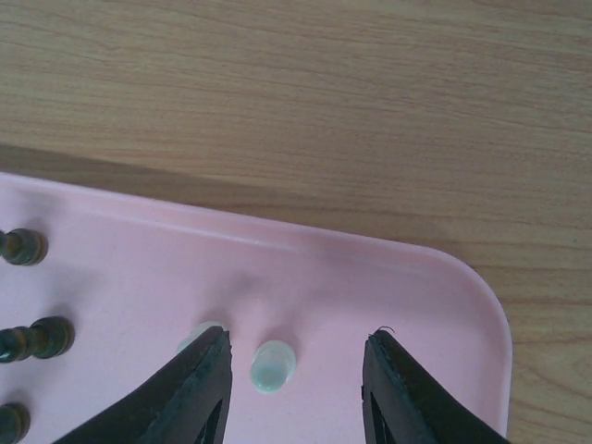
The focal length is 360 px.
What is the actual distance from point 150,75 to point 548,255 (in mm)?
186

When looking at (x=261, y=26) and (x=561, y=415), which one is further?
(x=261, y=26)

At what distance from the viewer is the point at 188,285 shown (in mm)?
144

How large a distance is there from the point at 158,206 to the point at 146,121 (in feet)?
0.15

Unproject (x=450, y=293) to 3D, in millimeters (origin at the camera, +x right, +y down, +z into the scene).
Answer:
(59, 28, 138)

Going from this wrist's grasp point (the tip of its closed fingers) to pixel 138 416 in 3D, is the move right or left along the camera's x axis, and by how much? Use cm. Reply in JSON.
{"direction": "left", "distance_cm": 2.4}

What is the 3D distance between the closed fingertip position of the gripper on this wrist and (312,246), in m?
0.05

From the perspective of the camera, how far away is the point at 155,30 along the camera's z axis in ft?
0.55

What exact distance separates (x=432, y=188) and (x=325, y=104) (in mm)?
58

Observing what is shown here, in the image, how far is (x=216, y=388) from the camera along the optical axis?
0.08 metres

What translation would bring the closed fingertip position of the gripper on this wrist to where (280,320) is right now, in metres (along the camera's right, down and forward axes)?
(-0.007, 0.004, 0.044)

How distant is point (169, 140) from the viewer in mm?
159

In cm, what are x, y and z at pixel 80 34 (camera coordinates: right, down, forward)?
(-10.3, -8.9, 17.0)

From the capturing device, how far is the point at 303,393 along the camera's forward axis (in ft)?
0.44

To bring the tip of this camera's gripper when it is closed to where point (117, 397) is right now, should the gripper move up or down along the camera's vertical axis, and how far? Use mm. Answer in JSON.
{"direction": "down", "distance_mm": 34}

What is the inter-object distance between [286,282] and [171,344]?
0.166ft

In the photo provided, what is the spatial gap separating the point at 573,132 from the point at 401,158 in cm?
7.3

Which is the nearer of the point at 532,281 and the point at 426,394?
the point at 426,394

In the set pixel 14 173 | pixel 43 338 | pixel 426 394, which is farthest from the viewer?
pixel 14 173

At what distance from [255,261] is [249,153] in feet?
0.15

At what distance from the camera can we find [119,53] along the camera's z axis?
168mm

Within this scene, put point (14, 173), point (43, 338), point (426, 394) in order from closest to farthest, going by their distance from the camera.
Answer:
point (426, 394)
point (43, 338)
point (14, 173)

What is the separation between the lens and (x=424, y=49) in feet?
0.53

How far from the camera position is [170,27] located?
0.17 metres

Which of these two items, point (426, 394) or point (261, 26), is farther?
point (261, 26)

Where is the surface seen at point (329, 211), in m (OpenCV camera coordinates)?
(0.014, -0.004, 0.149)

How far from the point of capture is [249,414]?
5.28 inches
